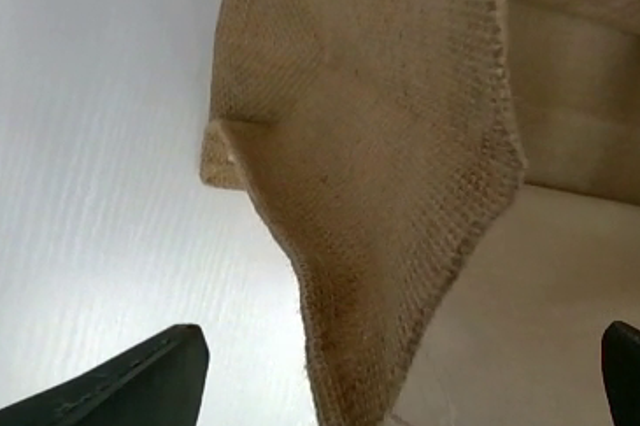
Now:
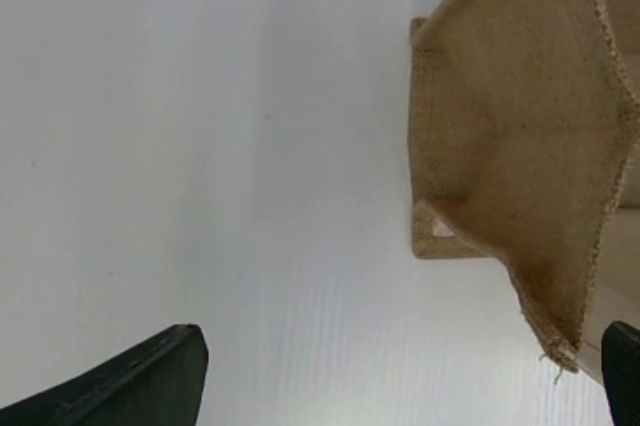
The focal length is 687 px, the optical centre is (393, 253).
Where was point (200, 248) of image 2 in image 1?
out of view
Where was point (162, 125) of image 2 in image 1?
out of view
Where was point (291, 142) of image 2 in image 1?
[57, 5]
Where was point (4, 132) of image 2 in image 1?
out of view
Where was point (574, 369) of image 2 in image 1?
out of view
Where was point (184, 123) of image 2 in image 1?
out of view
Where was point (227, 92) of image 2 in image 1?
out of view
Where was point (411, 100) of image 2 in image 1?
out of view
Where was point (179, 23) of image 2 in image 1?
out of view
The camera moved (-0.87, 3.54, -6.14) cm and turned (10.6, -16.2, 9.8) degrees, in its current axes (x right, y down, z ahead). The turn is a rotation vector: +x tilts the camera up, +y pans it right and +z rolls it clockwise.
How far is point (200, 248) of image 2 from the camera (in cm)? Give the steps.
Match in image 1: out of view, so can't triangulate
Depth ≈ 40.7 cm
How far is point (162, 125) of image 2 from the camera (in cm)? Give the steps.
Match in image 1: out of view, so can't triangulate
Depth ≈ 40.5 cm
